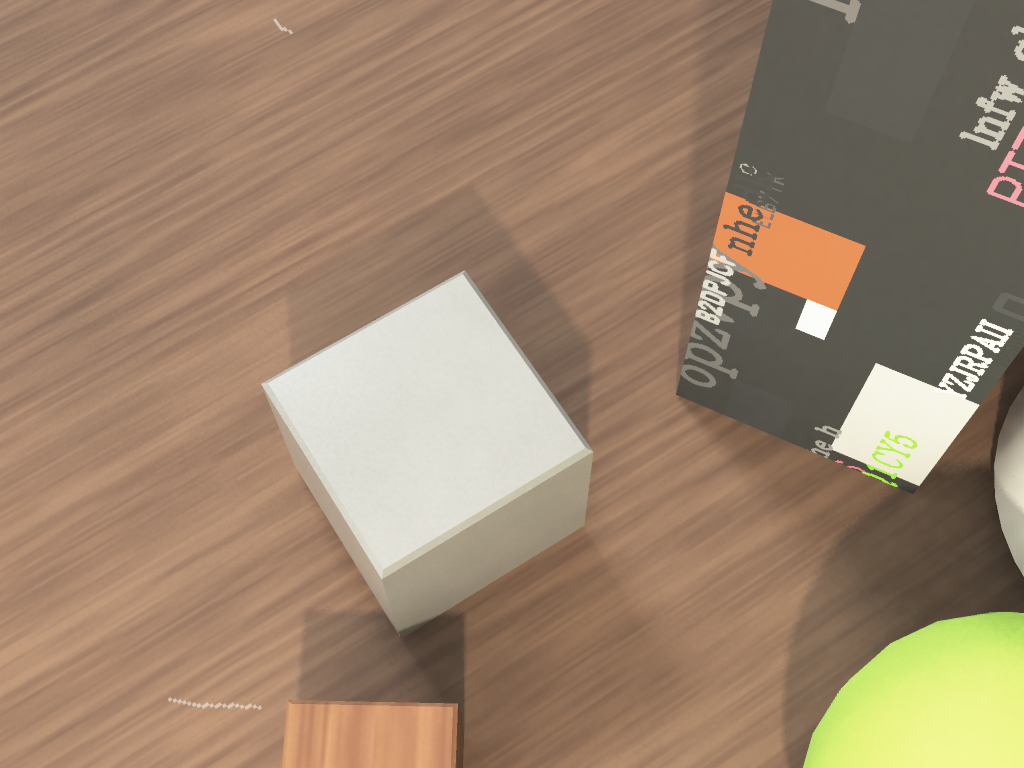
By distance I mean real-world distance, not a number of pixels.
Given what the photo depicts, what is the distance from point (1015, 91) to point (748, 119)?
4.4cm

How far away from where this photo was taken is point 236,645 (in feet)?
0.986

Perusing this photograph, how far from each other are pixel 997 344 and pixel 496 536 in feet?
0.329

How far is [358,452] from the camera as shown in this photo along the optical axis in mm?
268

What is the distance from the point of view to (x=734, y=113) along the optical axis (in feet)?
1.164

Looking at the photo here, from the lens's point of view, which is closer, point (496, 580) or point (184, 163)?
point (496, 580)

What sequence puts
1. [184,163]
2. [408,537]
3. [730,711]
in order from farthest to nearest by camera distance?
[184,163], [730,711], [408,537]

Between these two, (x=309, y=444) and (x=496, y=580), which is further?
(x=496, y=580)

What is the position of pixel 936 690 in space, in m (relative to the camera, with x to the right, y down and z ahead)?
(0.070, 0.051, 0.234)

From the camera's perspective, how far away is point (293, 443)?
0.282 metres

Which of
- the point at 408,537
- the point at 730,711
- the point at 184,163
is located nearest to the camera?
the point at 408,537

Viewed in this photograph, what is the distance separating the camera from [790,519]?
311 mm

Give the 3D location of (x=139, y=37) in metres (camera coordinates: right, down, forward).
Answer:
(-0.096, -0.090, 0.366)

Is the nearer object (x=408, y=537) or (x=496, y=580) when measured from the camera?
(x=408, y=537)

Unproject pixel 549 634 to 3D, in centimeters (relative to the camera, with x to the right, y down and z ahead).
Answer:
(0.8, 5.3, 30.1)

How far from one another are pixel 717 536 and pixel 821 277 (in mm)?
78

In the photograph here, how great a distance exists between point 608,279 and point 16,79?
0.526ft

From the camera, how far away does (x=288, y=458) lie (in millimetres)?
318

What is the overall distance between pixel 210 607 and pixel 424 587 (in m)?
0.054

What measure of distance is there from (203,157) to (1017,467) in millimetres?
204

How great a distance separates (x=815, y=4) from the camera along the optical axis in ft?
0.638

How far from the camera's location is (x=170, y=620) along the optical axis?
0.994ft

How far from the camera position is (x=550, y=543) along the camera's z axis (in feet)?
1.003
